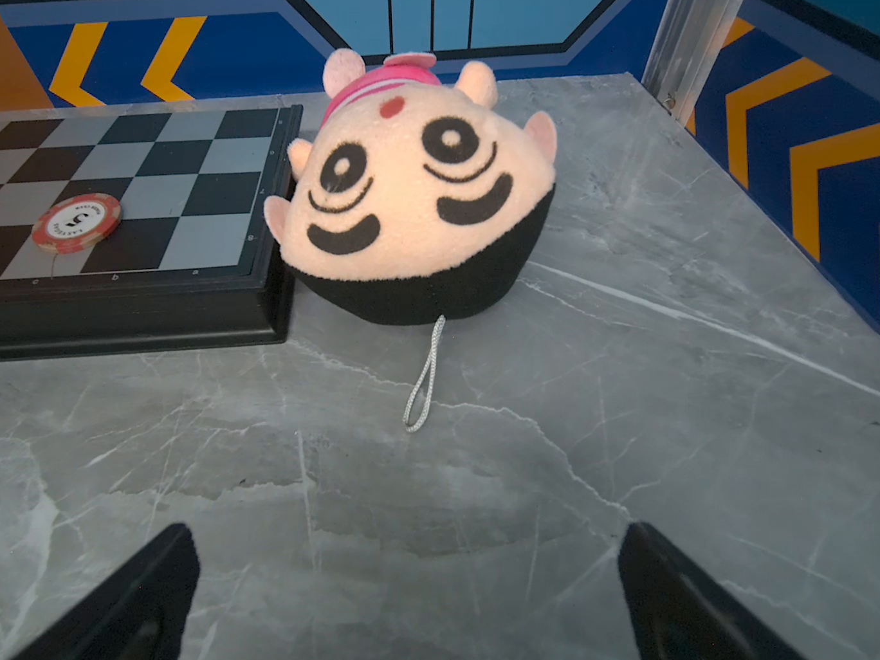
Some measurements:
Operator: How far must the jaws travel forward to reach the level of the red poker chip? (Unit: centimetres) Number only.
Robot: 14.7
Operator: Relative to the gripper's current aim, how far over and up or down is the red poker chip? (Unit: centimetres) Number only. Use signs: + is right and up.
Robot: (-16.2, 2.1)
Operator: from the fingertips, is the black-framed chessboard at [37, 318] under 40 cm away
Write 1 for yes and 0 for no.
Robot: 1
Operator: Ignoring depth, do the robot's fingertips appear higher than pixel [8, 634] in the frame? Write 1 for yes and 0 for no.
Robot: 1
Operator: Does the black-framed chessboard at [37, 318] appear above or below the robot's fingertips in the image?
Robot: above
